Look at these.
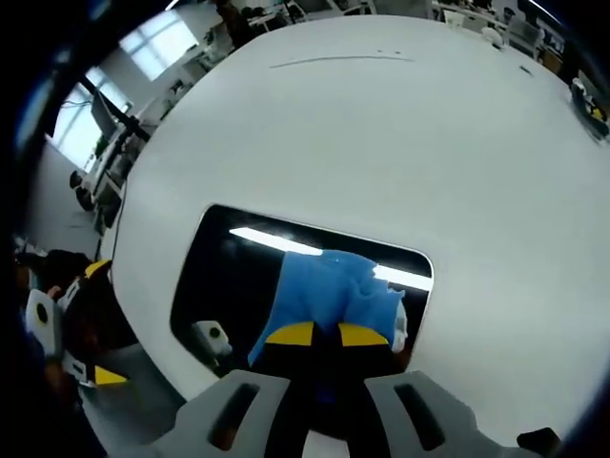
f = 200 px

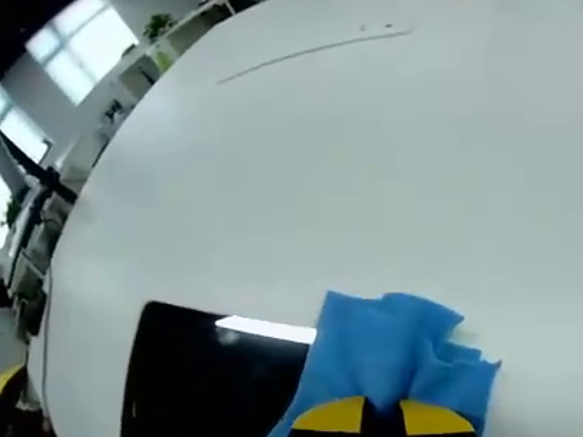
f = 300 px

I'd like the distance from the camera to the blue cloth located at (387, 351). 98 mm
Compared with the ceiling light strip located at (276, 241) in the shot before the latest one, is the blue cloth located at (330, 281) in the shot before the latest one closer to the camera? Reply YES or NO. YES
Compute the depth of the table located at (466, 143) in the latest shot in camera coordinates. 172 mm
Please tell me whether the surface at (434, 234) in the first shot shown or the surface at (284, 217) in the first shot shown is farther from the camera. the surface at (284, 217) in the first shot shown
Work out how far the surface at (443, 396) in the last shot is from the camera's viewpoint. 84 mm
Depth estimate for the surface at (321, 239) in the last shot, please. 184 mm
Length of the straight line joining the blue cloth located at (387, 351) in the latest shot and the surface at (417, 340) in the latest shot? 12 mm
